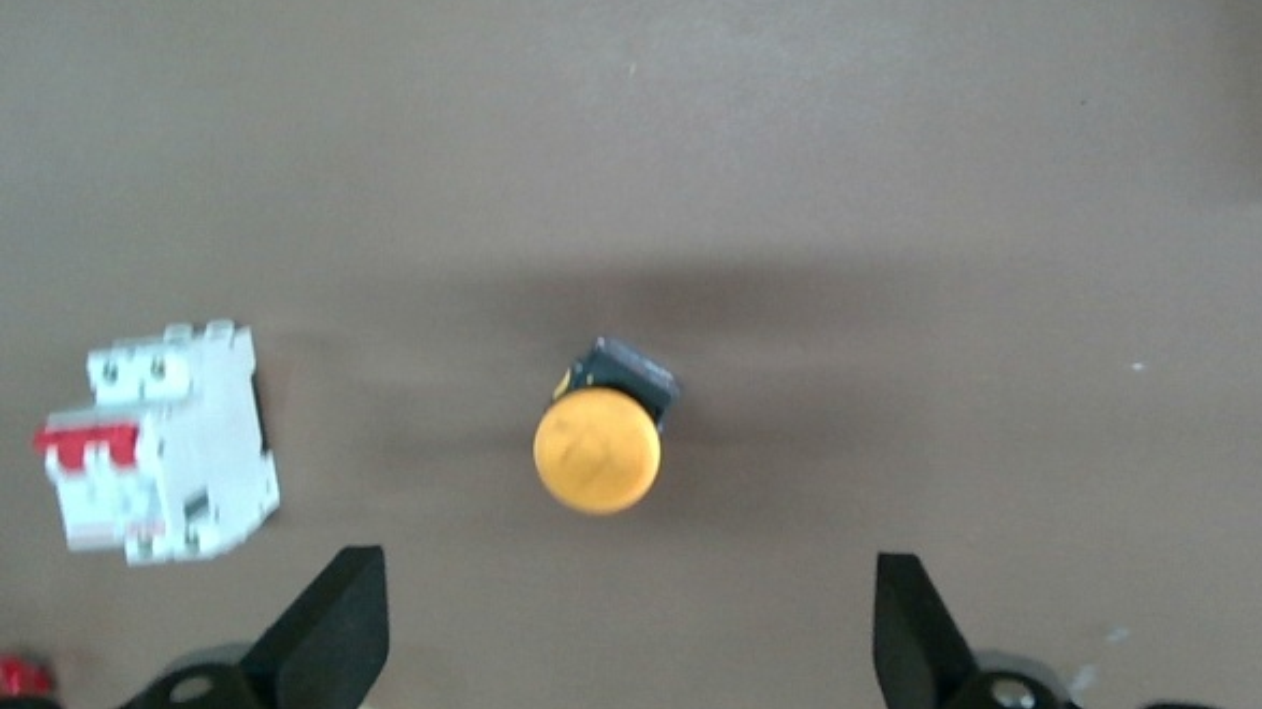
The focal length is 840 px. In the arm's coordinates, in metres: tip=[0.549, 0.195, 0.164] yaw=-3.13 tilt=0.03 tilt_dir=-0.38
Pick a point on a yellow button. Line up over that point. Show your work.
Yellow button: at (594, 439)
Going straight down, the gripper lands at: (673, 392)
Gap right in the picture ≈ -0.022 m
Gap up in the picture ≈ -0.001 m
Picture right, in the arm's axes = (cos(yaw), sin(yaw)) = (cos(-3.13), sin(-3.13)) = (-1.000, -0.012)
Picture up, in the arm's axes = (-sin(yaw), cos(yaw)) = (0.012, -1.000)
Move = gap right · picture right + gap up · picture up = -0.022 · (-1.000, -0.012) + (-0.001) · (0.012, -1.000) = (0.022, 0.001) m
Goal = tip + move = (0.549, 0.195) + (0.022, 0.001) = (0.571, 0.196) m
Length of the move = √(0.022² + 0.001²) = 0.022 m
Lined up to begin with (within 0.02 m)? 0.022 ≥ 0.02, so no
